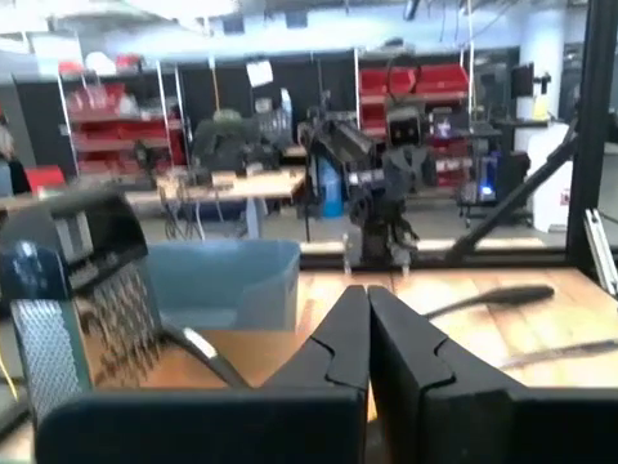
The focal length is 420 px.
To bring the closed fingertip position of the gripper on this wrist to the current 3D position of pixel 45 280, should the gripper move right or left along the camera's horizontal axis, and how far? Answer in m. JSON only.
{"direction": "left", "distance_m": 0.200}

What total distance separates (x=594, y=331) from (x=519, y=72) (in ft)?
12.41

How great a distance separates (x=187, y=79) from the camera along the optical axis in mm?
4399

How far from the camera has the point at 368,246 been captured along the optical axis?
782mm

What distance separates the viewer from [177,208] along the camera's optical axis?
2420 millimetres

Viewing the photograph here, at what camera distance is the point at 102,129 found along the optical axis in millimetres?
4410

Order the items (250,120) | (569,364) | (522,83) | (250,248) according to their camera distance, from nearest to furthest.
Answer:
(569,364) < (250,248) < (250,120) < (522,83)

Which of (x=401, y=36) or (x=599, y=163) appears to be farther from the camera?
(x=401, y=36)

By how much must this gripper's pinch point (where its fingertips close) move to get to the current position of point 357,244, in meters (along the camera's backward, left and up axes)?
(-0.748, -0.085, -0.005)

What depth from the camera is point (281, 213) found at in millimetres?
3863

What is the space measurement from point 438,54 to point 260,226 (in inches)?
103.93

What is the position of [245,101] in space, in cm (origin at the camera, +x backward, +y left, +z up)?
(-432.9, 64.9, 134.1)

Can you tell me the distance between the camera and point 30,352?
316 millimetres

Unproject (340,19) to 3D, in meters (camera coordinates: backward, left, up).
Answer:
(-4.263, -0.327, 2.169)

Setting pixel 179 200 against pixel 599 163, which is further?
pixel 179 200

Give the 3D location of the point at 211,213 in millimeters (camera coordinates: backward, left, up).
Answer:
(-2575, 589, 113)

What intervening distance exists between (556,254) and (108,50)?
485.9 cm

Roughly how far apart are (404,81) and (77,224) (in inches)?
161.28

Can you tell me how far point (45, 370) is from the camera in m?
0.32

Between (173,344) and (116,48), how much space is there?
16.007 feet

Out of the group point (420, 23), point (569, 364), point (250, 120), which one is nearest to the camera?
point (569, 364)

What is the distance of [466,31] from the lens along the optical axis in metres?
4.11

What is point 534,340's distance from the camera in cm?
51.5

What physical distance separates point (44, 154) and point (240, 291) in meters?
4.89

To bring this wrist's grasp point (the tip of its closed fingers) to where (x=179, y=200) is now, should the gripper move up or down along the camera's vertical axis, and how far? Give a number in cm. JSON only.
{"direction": "up", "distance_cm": 18.5}

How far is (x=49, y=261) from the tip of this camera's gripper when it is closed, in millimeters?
270
